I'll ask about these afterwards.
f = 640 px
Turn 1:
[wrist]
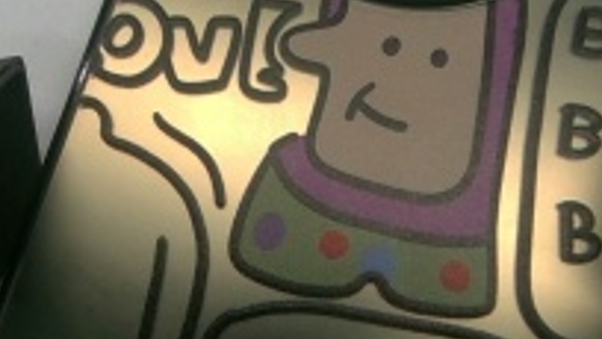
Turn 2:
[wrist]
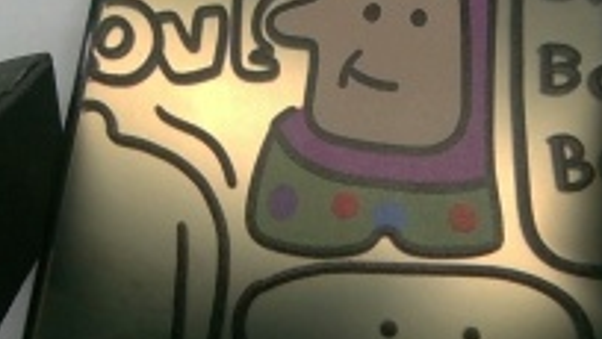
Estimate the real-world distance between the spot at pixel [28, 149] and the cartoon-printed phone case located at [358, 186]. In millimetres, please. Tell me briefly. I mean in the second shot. Close to 40 mm.
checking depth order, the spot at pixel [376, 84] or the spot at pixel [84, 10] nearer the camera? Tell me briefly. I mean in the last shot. The spot at pixel [376, 84].
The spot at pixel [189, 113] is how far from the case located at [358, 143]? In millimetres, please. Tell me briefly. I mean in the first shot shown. Estimated: 24 mm.
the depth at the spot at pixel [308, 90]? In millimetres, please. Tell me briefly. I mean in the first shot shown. Around 89 mm.
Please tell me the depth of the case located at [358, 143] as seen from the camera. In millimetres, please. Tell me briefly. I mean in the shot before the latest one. Estimated at 88 mm.
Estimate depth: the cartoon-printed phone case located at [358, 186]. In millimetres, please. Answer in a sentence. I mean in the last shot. I'd say 80 mm.
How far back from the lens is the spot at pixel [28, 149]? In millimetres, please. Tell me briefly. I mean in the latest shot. Roughly 77 mm.
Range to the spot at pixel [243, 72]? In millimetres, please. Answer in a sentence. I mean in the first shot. I'd estimate 90 mm.
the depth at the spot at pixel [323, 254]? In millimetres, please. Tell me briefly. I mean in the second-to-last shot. 85 mm.
